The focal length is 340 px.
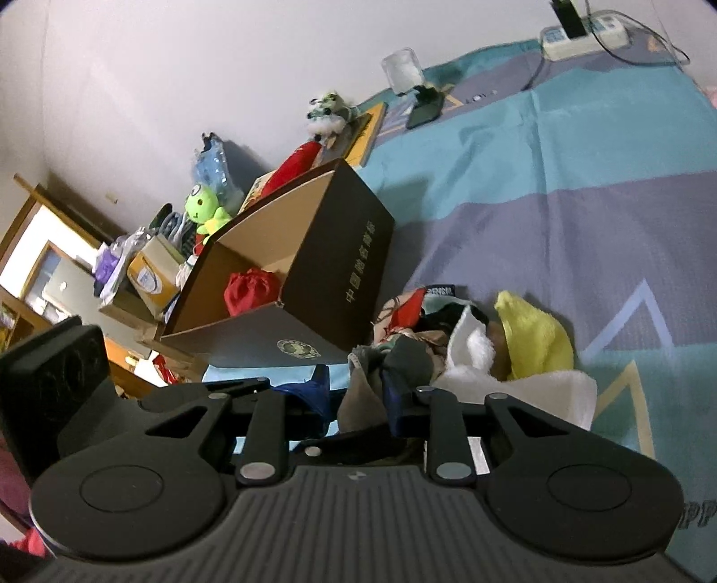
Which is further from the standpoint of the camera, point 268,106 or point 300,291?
point 268,106

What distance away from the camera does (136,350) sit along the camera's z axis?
330.2cm

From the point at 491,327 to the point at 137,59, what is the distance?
3.636 feet

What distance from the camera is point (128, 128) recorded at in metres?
0.904

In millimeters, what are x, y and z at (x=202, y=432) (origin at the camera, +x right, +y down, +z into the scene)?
(-39, 35, 72)

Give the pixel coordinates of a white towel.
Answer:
(516,386)

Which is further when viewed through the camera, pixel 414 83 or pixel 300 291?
pixel 414 83

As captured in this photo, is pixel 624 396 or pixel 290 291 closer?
pixel 624 396

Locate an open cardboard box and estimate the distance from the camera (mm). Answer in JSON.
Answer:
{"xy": [349, 251], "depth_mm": 327}

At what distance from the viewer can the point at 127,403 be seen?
0.149 m

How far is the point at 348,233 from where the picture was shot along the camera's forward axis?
1.086 ft

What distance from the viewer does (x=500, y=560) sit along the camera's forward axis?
36mm

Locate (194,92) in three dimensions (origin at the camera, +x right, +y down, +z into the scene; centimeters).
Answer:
(-46.6, -57.0, 73.7)

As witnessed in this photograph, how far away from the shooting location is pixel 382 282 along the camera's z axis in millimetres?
361

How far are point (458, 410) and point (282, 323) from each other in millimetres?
209

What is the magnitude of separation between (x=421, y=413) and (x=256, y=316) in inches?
8.22

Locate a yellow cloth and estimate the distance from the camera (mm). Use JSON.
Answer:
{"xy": [533, 337], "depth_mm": 191}

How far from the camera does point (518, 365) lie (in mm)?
184

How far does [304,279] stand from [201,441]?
213 mm

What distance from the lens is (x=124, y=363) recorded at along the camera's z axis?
3264mm
